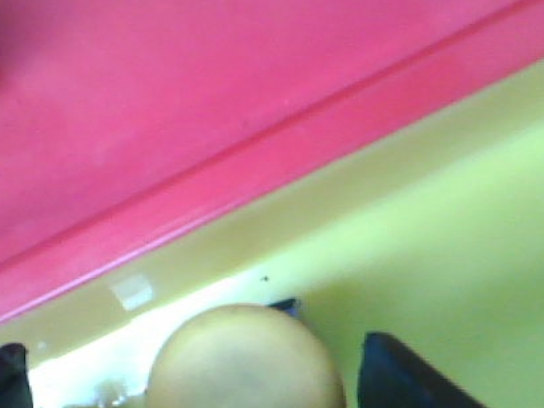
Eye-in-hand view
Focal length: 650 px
If the yellow tray seen at <488, 241> were picked up and set down at the yellow button seen at <245, 407>, it would have traveled across the image to the left.
Vertical direction of the red tray seen at <170, 81> from the yellow button seen at <245, 407> in the frame: up
The side of the image the red tray seen at <170, 81> must move toward to reach the yellow tray seen at <488, 241> is the right.
Compared with the red tray seen at <170, 81>, the yellow button seen at <245, 407> is, in distance from the camera, closer.
Pushing the yellow button seen at <245, 407> to the yellow tray seen at <488, 241> moves it, in depth from the camera, farther
Vertical direction in the photo, the yellow button seen at <245, 407> to the yellow tray seen at <488, 241>: up.
